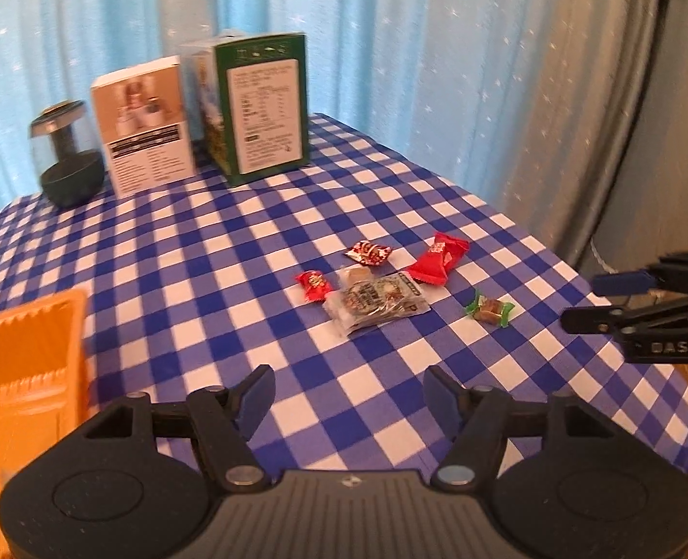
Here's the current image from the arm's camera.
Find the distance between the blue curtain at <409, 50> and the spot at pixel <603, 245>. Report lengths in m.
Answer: Between the blue curtain at <409, 50> and the spot at pixel <603, 245>, the distance is 0.916 m.
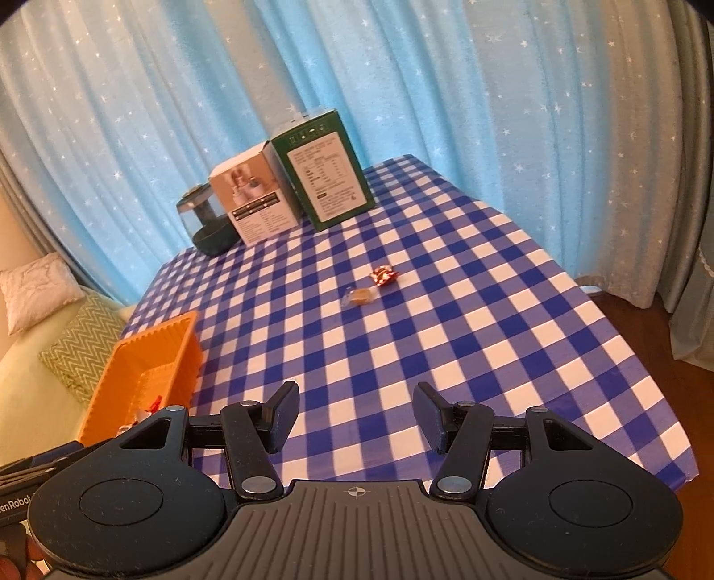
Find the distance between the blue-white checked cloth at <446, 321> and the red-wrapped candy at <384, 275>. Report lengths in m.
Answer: Between the blue-white checked cloth at <446, 321> and the red-wrapped candy at <384, 275>, the distance is 0.113 m.
